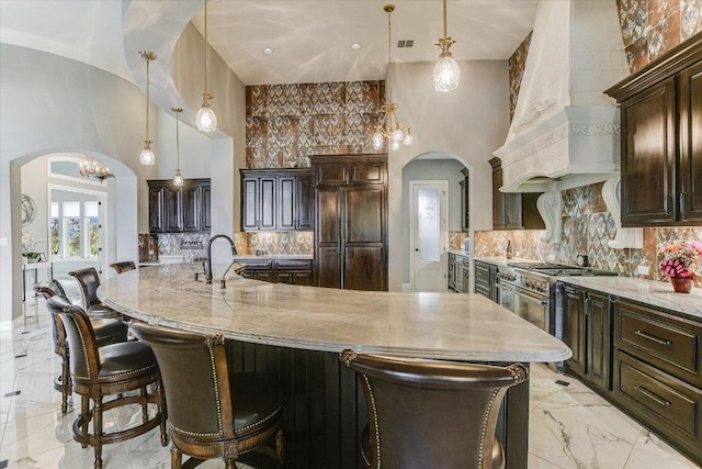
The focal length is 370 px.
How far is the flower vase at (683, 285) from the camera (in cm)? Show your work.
Endpoints: (670, 281), (693, 282)
Real size ≈ 17.0 cm
Size in the image = √((693 - 670)² + (282 - 281)²) = 23 px
Distance from the camera = focal length · real size / size in the image = 370 · 17.0 / 23 = 273.5 cm
